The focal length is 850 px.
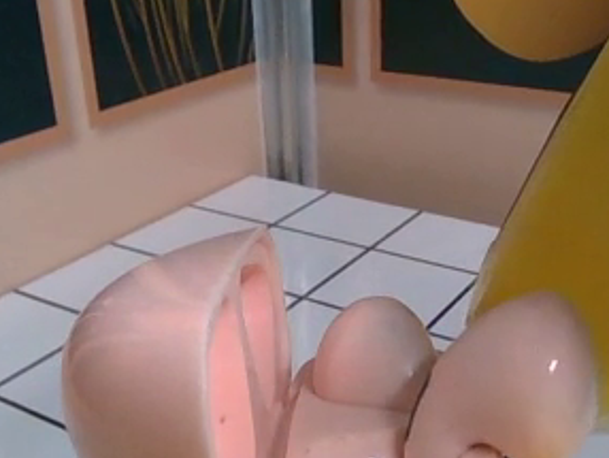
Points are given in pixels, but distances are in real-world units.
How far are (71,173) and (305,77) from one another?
280 mm

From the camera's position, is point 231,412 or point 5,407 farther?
point 5,407

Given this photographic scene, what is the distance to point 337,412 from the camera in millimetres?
81

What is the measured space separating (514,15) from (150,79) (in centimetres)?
32.1

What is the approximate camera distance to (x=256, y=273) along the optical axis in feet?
0.30

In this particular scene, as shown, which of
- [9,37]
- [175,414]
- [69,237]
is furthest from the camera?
[69,237]

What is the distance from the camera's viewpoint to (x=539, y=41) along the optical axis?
72.5 centimetres

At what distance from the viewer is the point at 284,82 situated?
86.7 centimetres

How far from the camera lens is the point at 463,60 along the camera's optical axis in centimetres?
77.1

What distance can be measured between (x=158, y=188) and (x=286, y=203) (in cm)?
11.8

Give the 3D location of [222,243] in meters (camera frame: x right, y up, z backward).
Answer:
(-0.008, -0.002, -0.085)

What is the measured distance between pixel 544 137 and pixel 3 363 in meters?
0.48

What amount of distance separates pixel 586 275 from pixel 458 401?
25 millimetres

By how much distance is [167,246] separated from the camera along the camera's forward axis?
720mm

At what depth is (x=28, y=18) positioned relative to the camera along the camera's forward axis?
0.63 m

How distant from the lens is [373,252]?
2.284 feet

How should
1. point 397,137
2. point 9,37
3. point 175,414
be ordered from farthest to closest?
point 397,137
point 9,37
point 175,414

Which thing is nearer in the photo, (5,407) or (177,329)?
(177,329)

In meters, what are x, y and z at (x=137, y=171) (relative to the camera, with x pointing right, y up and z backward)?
(-0.144, 0.049, -0.747)

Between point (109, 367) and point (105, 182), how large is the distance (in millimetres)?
670

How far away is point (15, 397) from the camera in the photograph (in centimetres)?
52.2

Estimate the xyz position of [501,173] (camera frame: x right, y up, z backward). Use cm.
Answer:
(18.5, 5.2, -78.3)

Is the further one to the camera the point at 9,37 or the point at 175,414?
the point at 9,37
